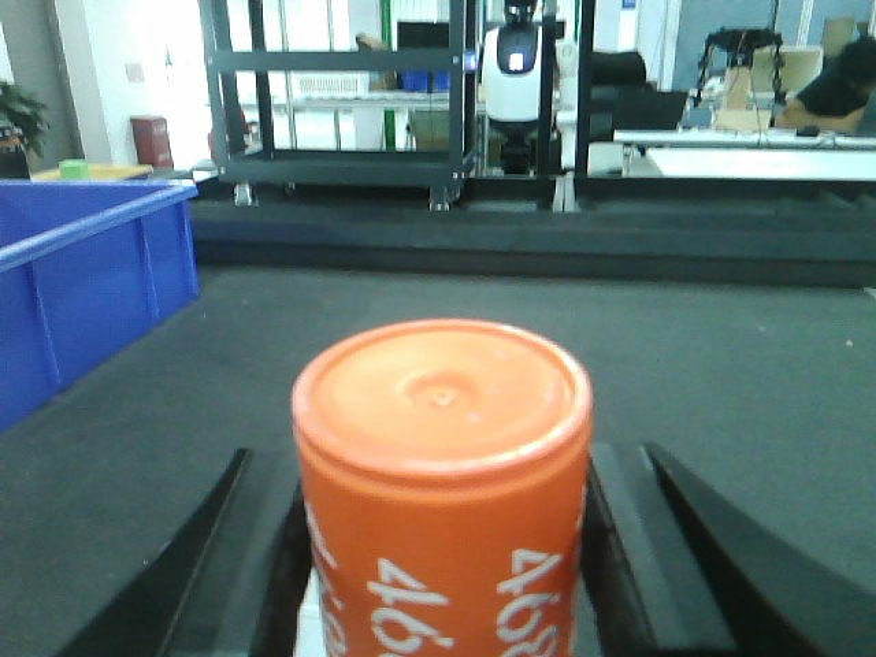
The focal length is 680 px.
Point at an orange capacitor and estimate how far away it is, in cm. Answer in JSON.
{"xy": [441, 479], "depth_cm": 8.1}
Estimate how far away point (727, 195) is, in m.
1.958
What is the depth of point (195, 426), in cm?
66.7
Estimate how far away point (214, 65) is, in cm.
183.2
